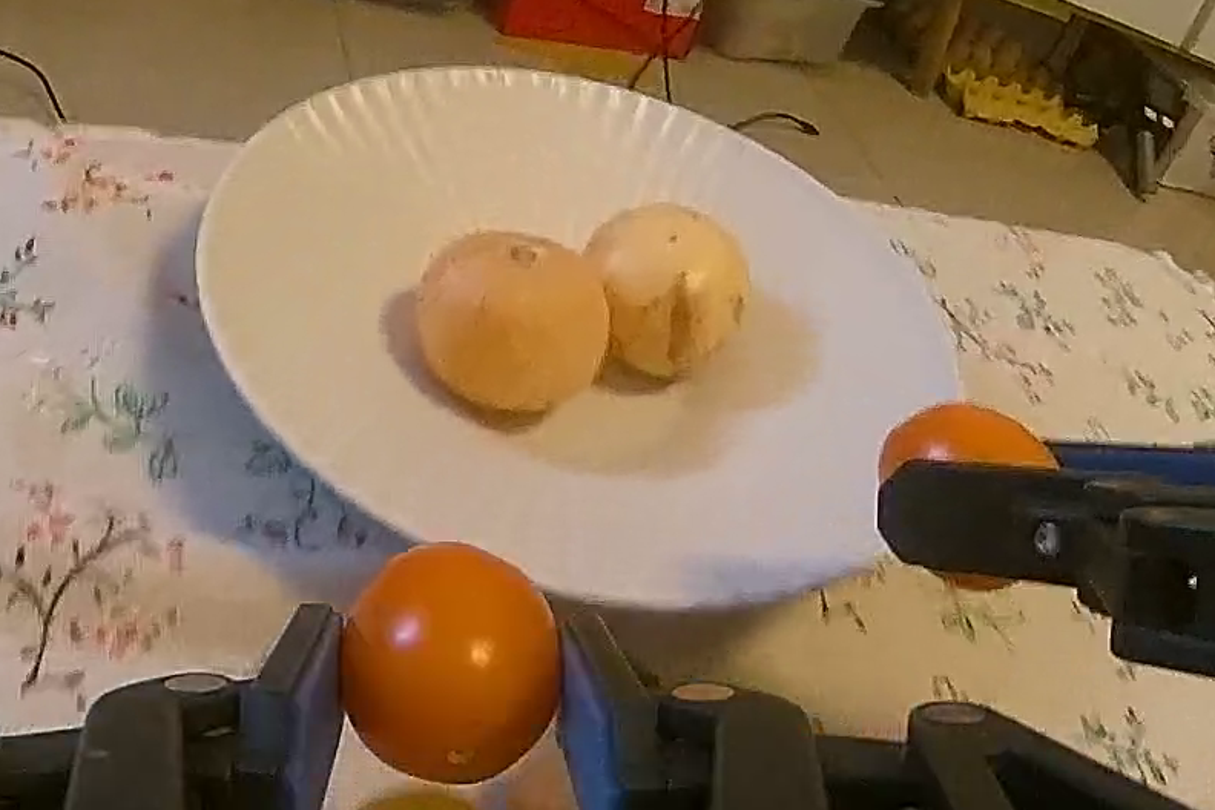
Question: Direction in the image for moving the plate at x=724, y=485 to the pale yellow fruit at x=511, y=312? Select up or down.
A: down
B: up
Answer: B

Question: in the image, relative to the orange fruit at x=451, y=643, is the plate at x=724, y=485 left or right?
A: right
B: left
Answer: A

Question: Moving the pale yellow fruit at x=511, y=312 toward the plate at x=724, y=485: is that a move to the left or to the right in this view?
A: right
B: left
Answer: A

Question: Tell me whether the orange fruit at x=451, y=643 has to head closer to the camera or farther from the camera to reach the pale yellow fruit at x=511, y=312.
A: farther
B: closer
Answer: A

